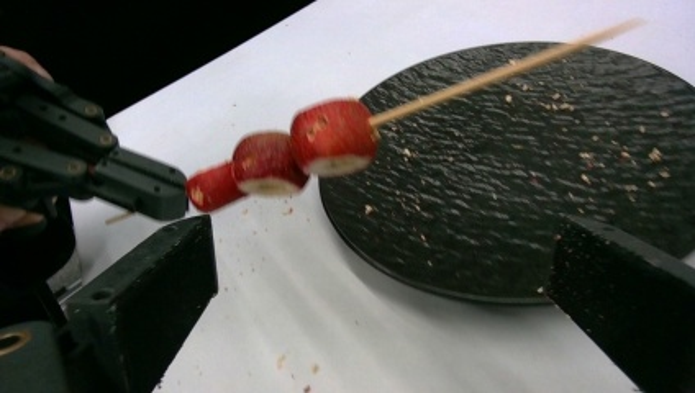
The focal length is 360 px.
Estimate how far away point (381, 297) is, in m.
0.184
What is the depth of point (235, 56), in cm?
47.7
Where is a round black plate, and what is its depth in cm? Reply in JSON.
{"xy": [567, 141], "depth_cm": 20.2}
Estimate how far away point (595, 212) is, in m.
0.167
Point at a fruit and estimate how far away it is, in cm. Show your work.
Position in the image: (333, 135)
Opposite edges: (292, 152), (371, 126)
Size in pixels = sqrt((371 - 292)^2 + (152 - 126)^2) = 83 px
Real size ≈ 2.9 cm
Depth = focal length * real size / size in pixels = 360 * 2.9 / 83 = 12.6 cm
